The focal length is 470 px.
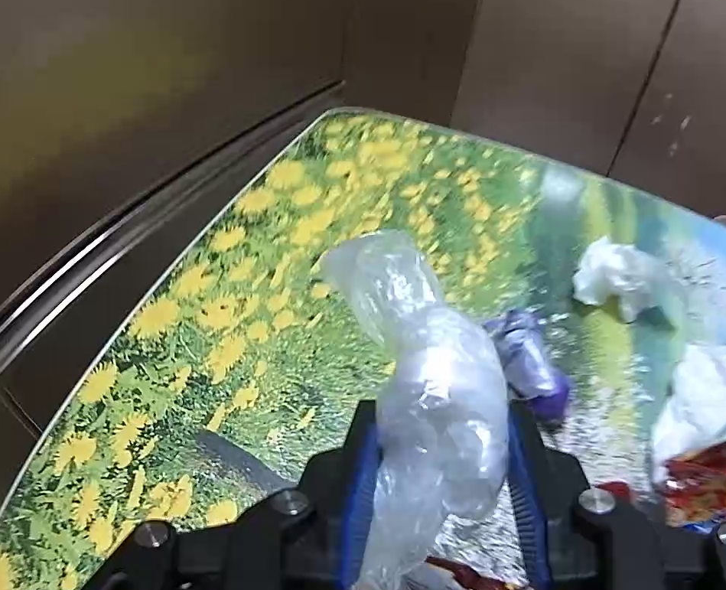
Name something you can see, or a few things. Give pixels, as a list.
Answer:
- clear plastic bag (433,410)

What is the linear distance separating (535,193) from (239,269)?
0.874ft

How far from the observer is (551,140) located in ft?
3.605

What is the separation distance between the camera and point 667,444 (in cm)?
22.6

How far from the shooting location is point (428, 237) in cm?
34.3

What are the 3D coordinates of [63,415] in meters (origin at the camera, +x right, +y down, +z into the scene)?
(-0.174, 0.066, 0.222)

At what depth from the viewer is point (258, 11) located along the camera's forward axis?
0.410m

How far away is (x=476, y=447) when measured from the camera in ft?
0.332

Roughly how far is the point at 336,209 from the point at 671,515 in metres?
0.306

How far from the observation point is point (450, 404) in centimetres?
10.2

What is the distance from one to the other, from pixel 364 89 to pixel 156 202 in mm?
427

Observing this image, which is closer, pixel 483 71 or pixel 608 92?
pixel 608 92

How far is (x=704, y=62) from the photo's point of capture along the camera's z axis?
2.492 ft

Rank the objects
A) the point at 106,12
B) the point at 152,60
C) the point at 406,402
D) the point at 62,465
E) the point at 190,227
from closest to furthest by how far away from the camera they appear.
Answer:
the point at 406,402, the point at 62,465, the point at 106,12, the point at 152,60, the point at 190,227

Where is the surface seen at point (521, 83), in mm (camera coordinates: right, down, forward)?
(380, -533, 1044)

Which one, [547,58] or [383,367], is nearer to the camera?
[383,367]

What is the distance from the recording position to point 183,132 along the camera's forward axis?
1.354ft

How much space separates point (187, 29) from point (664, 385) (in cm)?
47.0
